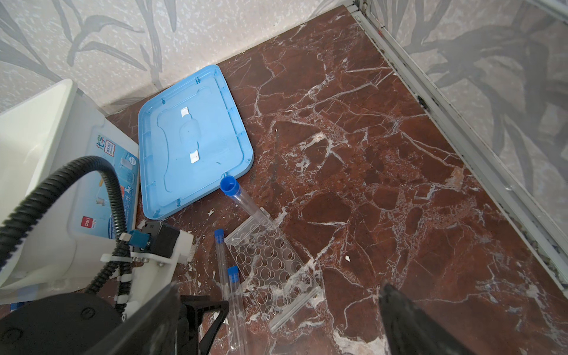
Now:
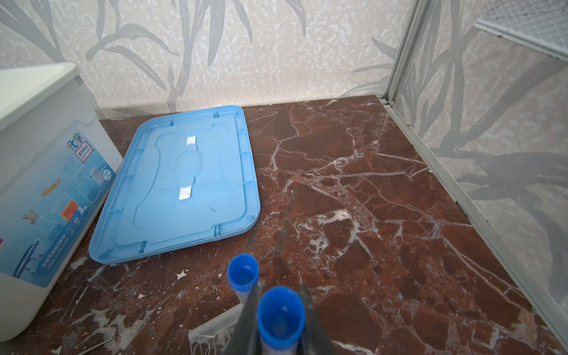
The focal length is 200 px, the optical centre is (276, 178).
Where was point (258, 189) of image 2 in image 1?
[249, 137]
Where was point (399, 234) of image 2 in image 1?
[365, 139]
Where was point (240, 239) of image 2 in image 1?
[244, 178]
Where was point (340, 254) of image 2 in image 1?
[319, 167]
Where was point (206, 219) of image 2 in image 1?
[215, 171]
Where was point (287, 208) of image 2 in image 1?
[275, 145]
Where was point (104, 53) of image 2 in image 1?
[81, 53]
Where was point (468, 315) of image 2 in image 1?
[413, 183]
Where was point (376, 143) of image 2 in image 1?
[345, 61]
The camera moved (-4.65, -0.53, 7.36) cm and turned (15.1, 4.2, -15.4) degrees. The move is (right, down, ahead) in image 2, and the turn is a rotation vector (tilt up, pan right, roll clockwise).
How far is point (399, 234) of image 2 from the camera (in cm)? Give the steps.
Same point in image 1: (365, 139)
Lens distortion: small
With the camera's turn undone = (365, 139) rotated by (-15.1, -4.2, 15.4) degrees = (348, 214)
Parallax in x = 348 - 399 = -51 px
Pixels from centre = 348 - 276 = 72 px
Depth = (focal length · move right - pixels from centre · move ahead) / parallax = (200 · (-4.65) - 72 · 7.36) / (-51) = (-930 - 529.92) / (-51) = -1459.92 / (-51) = 28.6 cm
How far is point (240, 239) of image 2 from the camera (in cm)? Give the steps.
Same point in image 1: (244, 178)
Lens distortion: small
With the camera's turn undone = (244, 178) rotated by (-15.1, -4.2, 15.4) degrees = (222, 221)
Parallax in x = 222 - 240 = -18 px
Pixels from centre = 222 - 276 = -54 px
Depth = (focal length · move right - pixels from centre · move ahead) / parallax = (200 · (-4.65) - (-54) · 7.36) / (-18) = (-930 - (-397.44)) / (-18) = -532.56 / (-18) = 29.6 cm
